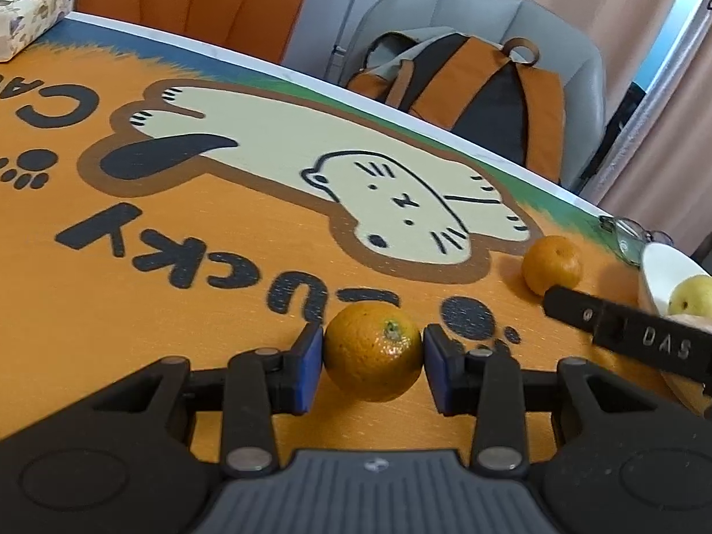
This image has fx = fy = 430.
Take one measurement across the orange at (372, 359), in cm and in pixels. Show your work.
True size ~ 3.4 cm
Edge pixels: (372, 302), (372, 401)
Apparent size = 401 - 302 = 99 px
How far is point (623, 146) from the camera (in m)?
1.428
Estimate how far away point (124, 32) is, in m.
0.353
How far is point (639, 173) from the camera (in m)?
1.464
